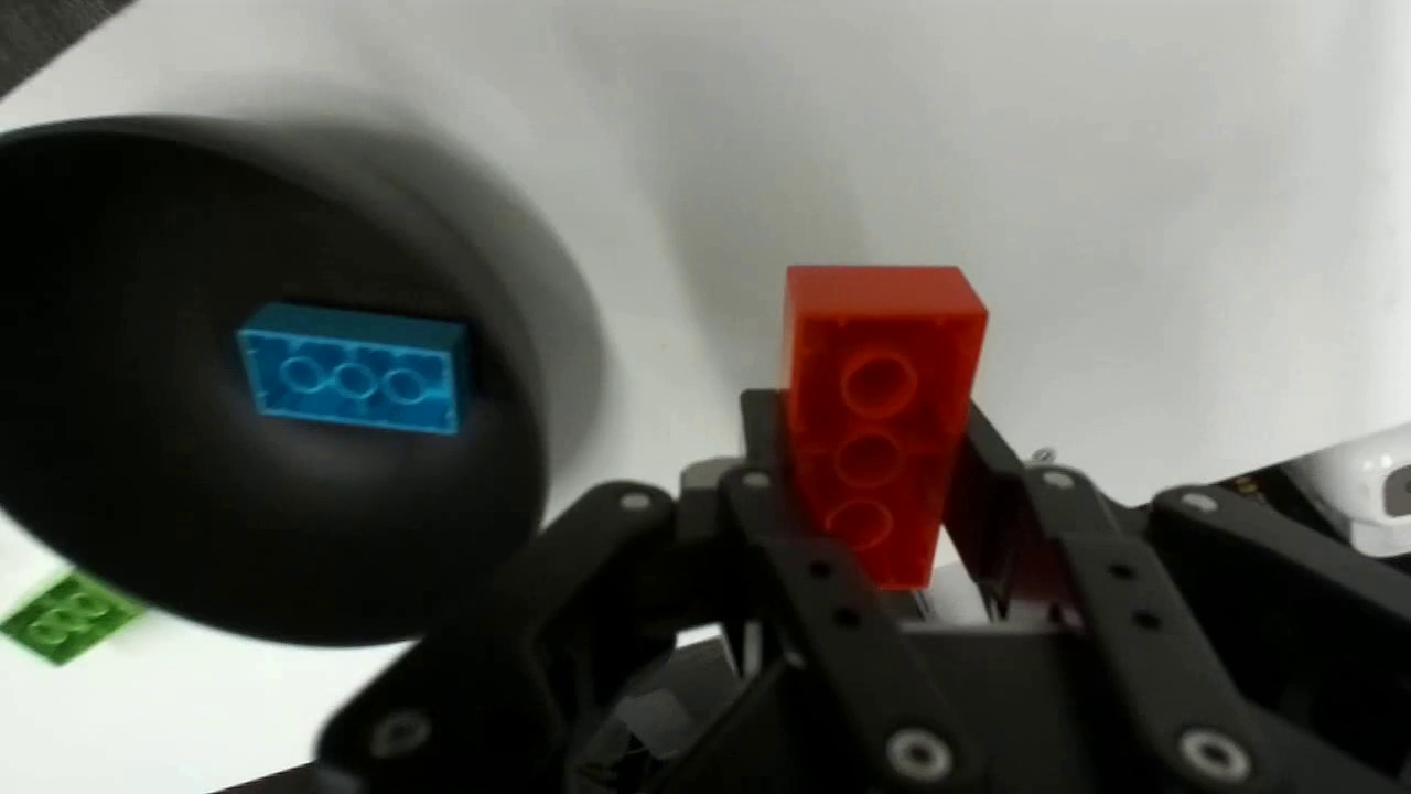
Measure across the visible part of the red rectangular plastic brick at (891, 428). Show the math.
True size ≈ 3.3 cm
Opposite edges: (787, 427), (964, 430)
Size in pixels = √((964 - 787)² + (430 - 427)²) = 177 px
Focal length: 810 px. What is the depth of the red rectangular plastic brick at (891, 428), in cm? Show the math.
Depth = focal length × true size / size in pixels = 810 × 3.3 / 177 = 15.1 cm
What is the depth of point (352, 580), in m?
0.28
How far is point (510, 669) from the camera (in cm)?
8.6
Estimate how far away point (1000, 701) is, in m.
0.08
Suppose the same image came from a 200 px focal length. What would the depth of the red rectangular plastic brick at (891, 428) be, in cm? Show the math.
Depth = focal length × true size / size in pixels = 200 × 3.3 / 177 = 3.7 cm
